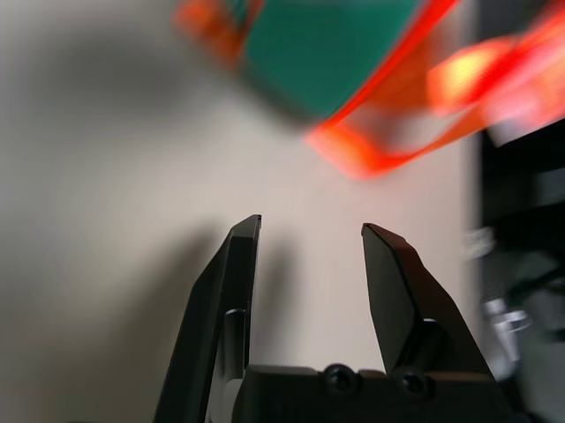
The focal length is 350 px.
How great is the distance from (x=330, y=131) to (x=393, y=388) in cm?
17.1

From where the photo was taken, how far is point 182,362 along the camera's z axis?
0.221 feet

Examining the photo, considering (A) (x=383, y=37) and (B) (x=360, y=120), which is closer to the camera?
(A) (x=383, y=37)

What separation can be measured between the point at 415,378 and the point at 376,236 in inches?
2.27

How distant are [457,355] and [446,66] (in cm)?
13.2

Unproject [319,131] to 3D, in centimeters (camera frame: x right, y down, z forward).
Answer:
(2.2, -4.9, 20.9)

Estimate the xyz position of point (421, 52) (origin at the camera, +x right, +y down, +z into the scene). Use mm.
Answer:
(62, -71, 154)

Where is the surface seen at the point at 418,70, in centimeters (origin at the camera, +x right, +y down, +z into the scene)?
(6.3, -6.6, 16.1)

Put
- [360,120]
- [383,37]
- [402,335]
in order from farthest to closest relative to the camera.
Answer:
[360,120], [383,37], [402,335]

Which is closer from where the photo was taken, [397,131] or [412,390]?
[412,390]

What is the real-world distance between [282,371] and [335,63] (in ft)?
0.457

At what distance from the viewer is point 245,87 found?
19.6 centimetres

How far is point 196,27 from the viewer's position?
0.626 feet

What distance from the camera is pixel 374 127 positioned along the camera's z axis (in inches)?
8.33

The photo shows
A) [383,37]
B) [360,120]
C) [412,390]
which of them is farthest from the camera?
[360,120]

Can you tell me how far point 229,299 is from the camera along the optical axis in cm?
8.1

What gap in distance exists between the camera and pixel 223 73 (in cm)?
19.3

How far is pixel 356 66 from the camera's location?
0.514 feet

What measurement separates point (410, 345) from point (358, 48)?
12.2cm

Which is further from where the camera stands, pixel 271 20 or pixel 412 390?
pixel 271 20

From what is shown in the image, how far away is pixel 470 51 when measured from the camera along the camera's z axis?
5.99 inches

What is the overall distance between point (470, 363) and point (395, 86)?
140mm

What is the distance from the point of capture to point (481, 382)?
0.205 ft
